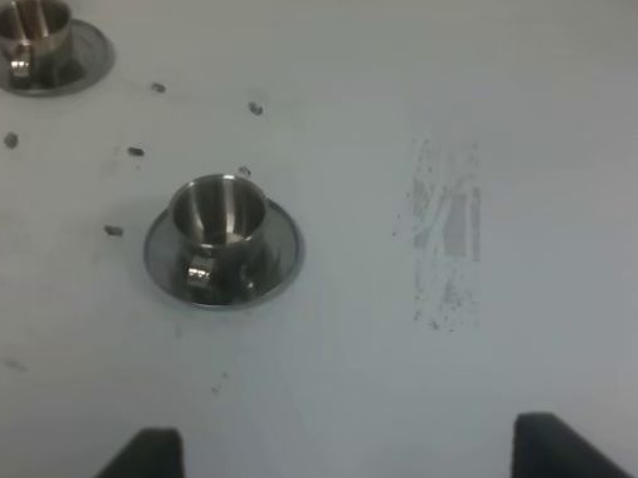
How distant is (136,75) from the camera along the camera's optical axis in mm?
588

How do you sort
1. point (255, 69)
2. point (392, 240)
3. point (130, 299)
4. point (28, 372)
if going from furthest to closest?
point (255, 69) → point (392, 240) → point (130, 299) → point (28, 372)

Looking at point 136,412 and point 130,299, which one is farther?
point 130,299

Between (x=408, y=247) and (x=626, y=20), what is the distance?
34.5 centimetres

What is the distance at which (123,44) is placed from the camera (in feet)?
2.020

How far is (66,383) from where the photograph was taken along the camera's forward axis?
404 millimetres

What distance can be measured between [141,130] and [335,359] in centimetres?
23.5

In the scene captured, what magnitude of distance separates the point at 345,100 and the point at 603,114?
19.5cm

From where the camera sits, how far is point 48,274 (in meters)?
0.453

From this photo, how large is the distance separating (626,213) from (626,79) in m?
0.155

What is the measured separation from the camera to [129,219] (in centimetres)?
48.7

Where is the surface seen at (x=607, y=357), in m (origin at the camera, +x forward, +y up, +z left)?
(0.433, -0.068, -0.164)

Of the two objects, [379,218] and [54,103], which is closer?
[379,218]

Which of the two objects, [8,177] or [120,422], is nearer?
[120,422]

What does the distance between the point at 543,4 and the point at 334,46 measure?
0.201 metres

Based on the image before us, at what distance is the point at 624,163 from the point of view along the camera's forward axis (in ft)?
1.793

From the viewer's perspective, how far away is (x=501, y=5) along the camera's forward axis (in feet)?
2.228

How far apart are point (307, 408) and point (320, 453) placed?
27 mm

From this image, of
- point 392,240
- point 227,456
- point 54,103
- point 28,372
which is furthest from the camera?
point 54,103

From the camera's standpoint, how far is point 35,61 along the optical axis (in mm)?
557

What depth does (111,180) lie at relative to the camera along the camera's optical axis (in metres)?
0.510

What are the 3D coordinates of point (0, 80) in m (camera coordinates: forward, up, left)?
(0.562, 0.116, 0.234)

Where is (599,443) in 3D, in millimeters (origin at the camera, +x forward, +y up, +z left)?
(396, -107, -147)
